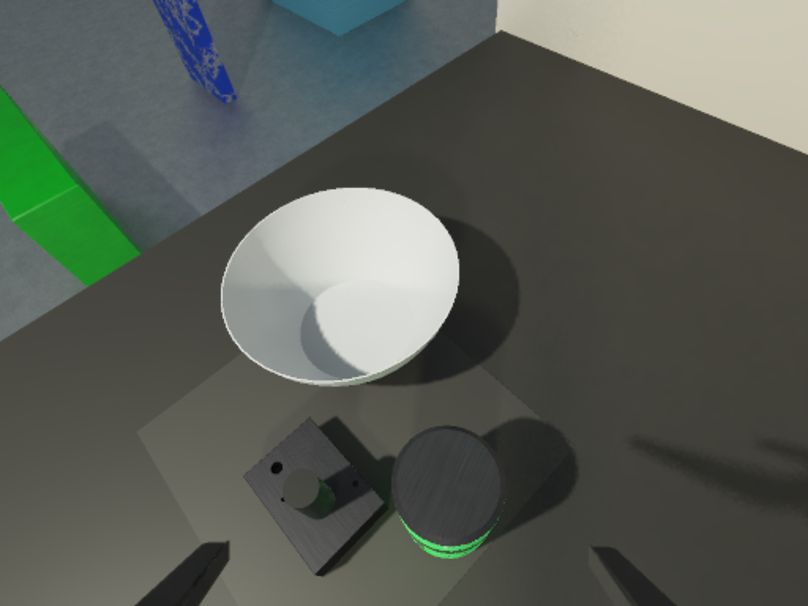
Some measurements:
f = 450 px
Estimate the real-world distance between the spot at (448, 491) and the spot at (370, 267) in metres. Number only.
0.280

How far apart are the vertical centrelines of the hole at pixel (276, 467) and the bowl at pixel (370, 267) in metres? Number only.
0.161

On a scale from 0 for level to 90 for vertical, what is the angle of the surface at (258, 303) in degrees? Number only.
66

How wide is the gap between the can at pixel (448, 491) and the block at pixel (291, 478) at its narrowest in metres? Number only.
0.013

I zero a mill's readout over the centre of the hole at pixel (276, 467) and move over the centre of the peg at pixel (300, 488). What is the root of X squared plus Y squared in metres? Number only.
0.047

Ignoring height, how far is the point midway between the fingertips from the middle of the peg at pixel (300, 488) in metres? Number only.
0.105

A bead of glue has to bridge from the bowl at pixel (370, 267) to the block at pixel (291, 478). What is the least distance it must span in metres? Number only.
0.032

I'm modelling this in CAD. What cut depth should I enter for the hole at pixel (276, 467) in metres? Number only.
0.012

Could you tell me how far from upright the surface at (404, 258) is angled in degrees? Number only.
27

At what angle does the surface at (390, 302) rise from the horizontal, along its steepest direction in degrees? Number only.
0

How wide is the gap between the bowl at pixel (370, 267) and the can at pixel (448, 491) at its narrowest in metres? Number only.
0.057

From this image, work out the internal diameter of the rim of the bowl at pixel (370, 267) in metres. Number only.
0.209

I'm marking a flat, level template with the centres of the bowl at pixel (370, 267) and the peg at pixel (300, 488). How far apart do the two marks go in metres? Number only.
0.179

